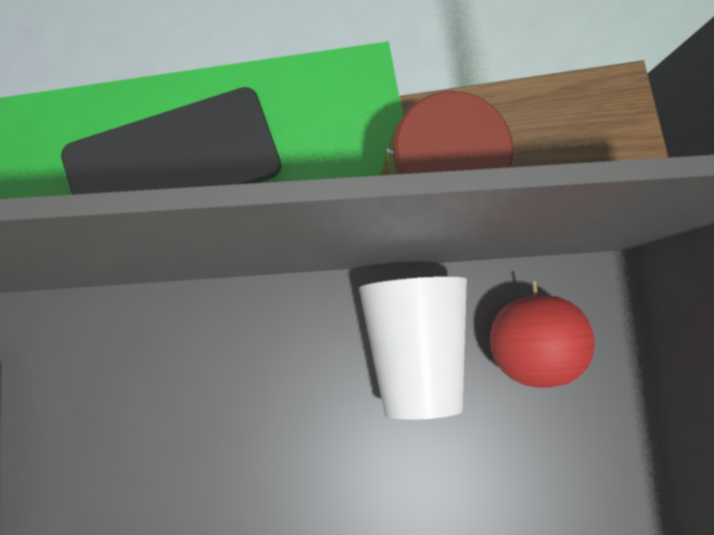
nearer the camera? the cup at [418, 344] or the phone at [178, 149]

The cup.

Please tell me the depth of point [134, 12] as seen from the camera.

Approximately 124.2 centimeters.

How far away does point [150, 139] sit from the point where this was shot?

Approximately 42.8 centimeters.

